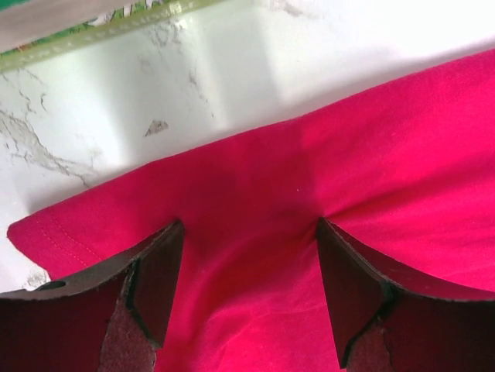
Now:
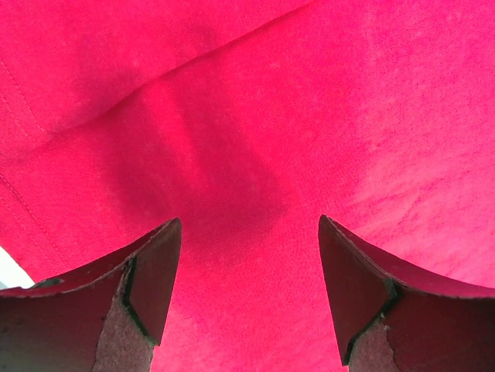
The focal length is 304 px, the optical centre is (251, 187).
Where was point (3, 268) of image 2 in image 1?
out of view
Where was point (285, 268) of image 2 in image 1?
out of view
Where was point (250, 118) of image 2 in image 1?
hidden
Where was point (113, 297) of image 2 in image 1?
on the gripper
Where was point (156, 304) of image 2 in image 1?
on the gripper
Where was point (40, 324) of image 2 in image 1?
on the gripper
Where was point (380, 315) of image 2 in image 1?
on the gripper
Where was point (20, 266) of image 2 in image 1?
out of view
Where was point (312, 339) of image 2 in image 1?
out of view
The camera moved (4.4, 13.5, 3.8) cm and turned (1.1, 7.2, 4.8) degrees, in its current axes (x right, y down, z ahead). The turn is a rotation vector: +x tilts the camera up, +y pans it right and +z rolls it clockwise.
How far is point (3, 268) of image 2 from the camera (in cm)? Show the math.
Match in image 1: out of view, so can't triangulate
Estimated depth ≈ 15.5 cm
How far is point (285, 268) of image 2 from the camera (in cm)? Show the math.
Match in image 1: out of view, so can't triangulate
Estimated depth ≈ 17.9 cm
